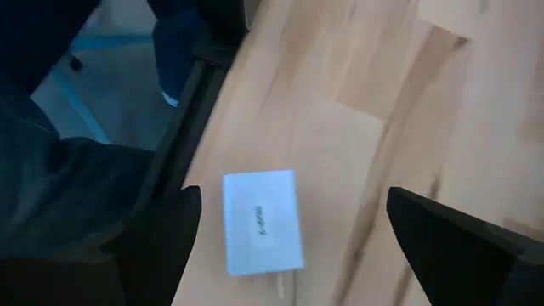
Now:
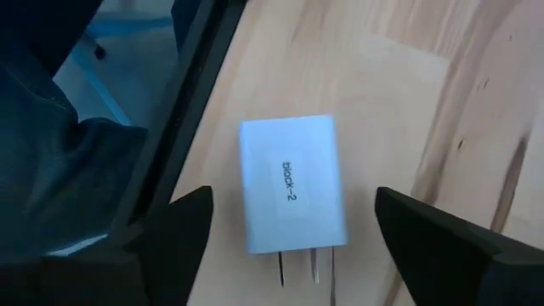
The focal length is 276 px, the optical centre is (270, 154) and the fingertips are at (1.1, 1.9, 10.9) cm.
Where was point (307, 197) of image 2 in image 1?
[273, 232]
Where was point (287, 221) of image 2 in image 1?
[258, 250]
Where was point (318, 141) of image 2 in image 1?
[283, 190]
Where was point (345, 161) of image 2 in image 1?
[304, 201]
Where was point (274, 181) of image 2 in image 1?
[249, 220]
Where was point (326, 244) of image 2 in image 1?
[287, 267]
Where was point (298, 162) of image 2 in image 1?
[268, 207]
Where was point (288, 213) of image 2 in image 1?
[258, 244]
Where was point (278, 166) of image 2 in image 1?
[252, 208]
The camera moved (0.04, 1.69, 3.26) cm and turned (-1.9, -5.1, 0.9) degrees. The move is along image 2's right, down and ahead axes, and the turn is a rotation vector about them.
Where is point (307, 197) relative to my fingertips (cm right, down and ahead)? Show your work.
Match in image 1: (273, 232)
Lens distortion: small
With the camera's turn undone = (273, 232) rotated by (1.9, 5.1, -0.9) degrees = (299, 222)
Disparity in y = 222 - 197 = 25 px
Pixels from centre = 222 - 154 = 68 px
Depth = (focal length * move down - pixels from centre * move ahead) / disparity = (276 * 1.69 - 68 * 3.26) / 25 = (466.44 - 221.68) / 25 = 244.76 / 25 = 9.8 cm
Right of the camera = (x - centre x) * depth / focal length = (307 - 270) * 9.8 / 276 = 1.3 cm
Down from the camera = (y - centre y) * depth / focal length = (197 - 154) * 9.8 / 276 = 1.5 cm
From the fingertips = (right, down, depth) - fingertips = (1.3, 1.5, 9.8) - (1.1, 1.9, 10.9) = (0.2, -0.4, -1.1) cm
Would closing now pinch that exact spot? yes
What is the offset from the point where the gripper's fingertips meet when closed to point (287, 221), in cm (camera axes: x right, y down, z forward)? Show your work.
Match in image 1: (258, 250)
Lens distortion: small
With the camera's turn undone = (258, 250) rotated by (1.9, 5.1, -0.9) degrees = (284, 240)
Disparity in y = 240 - 221 = 19 px
Pixels from centre = 240 - 154 = 86 px
Depth = (focal length * move down - pixels from centre * move ahead) / disparity = (276 * 1.69 - 86 * 3.26) / 19 = (466.44 - 280.36) / 19 = 186.08 / 19 = 9.8 cm
Right of the camera = (x - centre x) * depth / focal length = (287 - 270) * 9.8 / 276 = 0.6 cm
Down from the camera = (y - centre y) * depth / focal length = (221 - 154) * 9.8 / 276 = 2.4 cm
From the fingertips = (right, down, depth) - fingertips = (0.6, 2.4, 9.8) - (1.1, 1.9, 10.9) = (-0.5, 0.5, -1.1) cm
Would closing now pinch that exact spot? yes
